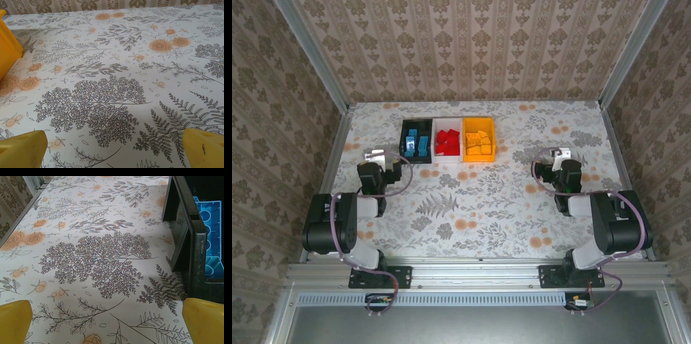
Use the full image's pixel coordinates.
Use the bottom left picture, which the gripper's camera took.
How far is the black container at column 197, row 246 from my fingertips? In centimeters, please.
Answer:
8.4 cm.
